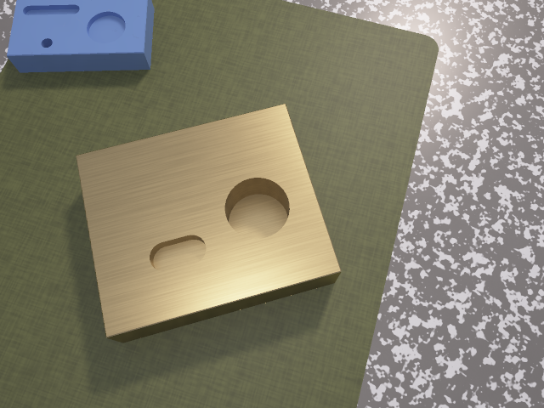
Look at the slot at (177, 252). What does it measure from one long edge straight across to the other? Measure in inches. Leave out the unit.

0.6

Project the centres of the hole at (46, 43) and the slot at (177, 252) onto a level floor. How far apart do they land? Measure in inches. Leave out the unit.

6.9

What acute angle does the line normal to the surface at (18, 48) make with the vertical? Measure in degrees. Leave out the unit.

0

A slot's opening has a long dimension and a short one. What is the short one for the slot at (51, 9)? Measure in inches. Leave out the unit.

0.3

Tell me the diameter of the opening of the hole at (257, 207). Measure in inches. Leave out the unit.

1.4

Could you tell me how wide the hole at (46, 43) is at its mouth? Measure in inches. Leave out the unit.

0.3

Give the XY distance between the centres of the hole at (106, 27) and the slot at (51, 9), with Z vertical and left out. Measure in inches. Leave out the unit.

1.6

